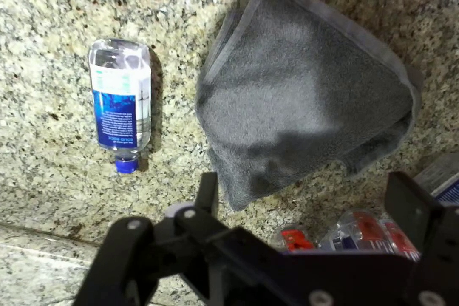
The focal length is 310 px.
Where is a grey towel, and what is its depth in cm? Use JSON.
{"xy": [295, 97], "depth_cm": 41.0}
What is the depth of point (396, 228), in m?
0.540
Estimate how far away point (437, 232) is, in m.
0.097
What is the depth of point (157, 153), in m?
0.481
